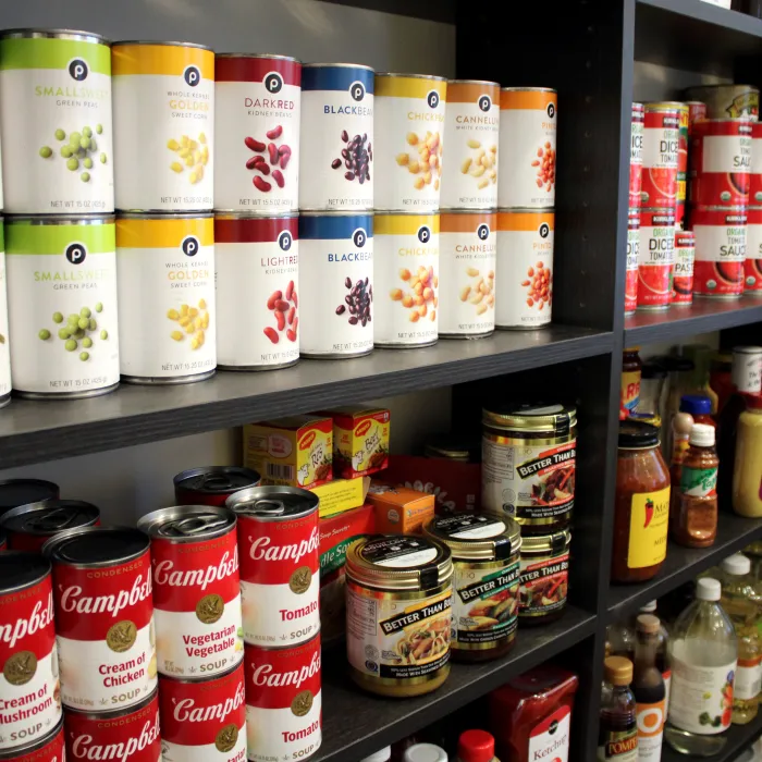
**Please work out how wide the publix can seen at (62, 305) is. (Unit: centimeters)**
Around 6.3 centimeters, I'd say.

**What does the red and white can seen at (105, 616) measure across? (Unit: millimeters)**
Around 57 millimeters, I'd say.

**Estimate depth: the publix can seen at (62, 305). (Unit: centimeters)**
About 80.8 centimeters.

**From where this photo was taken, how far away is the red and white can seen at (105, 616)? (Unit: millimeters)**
Somewhere near 807 millimeters.

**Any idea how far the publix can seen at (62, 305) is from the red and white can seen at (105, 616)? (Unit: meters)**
approx 0.185 meters

